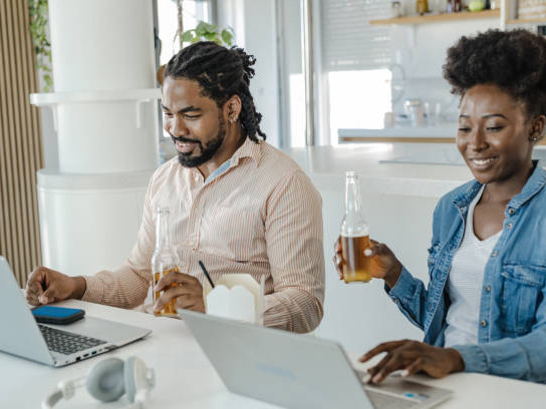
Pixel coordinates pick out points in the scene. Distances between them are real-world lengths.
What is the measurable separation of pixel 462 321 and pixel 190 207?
0.78 meters

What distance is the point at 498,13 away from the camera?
221 inches

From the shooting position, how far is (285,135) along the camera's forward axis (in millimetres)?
7206

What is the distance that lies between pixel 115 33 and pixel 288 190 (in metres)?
1.38

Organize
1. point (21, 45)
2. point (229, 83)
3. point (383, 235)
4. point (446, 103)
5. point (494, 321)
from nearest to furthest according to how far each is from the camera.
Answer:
point (494, 321) < point (229, 83) < point (383, 235) < point (21, 45) < point (446, 103)

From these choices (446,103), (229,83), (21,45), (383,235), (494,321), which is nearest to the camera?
(494,321)

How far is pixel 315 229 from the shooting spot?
1877mm

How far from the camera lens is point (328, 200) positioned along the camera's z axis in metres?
2.75

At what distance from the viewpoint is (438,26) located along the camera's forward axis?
617cm

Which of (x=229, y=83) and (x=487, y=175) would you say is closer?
(x=487, y=175)

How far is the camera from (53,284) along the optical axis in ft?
5.99

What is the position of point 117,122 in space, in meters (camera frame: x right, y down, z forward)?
(-0.62, -0.33, 2.96)

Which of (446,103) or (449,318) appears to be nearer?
(449,318)

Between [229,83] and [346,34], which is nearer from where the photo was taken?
[229,83]

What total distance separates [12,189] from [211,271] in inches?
113

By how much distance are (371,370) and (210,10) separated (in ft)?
20.7

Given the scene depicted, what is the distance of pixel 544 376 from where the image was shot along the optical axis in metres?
1.35

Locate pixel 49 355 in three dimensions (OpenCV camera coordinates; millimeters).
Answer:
(-410, 277, 1357)

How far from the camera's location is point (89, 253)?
296 cm

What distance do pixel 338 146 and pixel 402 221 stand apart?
3.80ft

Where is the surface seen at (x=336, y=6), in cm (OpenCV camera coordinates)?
(58, -180, 676)

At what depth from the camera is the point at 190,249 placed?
1.98 m

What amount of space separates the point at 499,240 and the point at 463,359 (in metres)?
0.38
